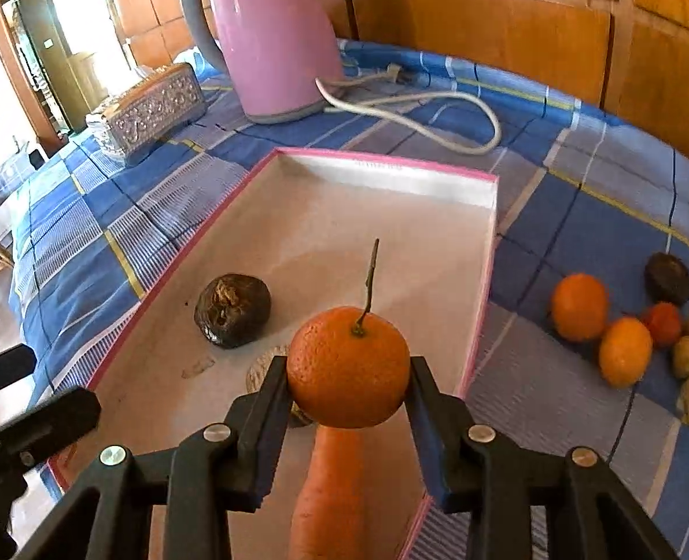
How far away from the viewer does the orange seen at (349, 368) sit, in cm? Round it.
10cm, roughly.
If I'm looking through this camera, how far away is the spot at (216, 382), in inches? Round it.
Close to 8in.
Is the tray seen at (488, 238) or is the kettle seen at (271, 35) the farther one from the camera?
The kettle, it's more distant.
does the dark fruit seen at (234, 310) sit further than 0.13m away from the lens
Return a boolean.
true
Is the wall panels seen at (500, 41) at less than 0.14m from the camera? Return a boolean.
false
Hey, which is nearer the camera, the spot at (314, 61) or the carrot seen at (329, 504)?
Going with the carrot seen at (329, 504).
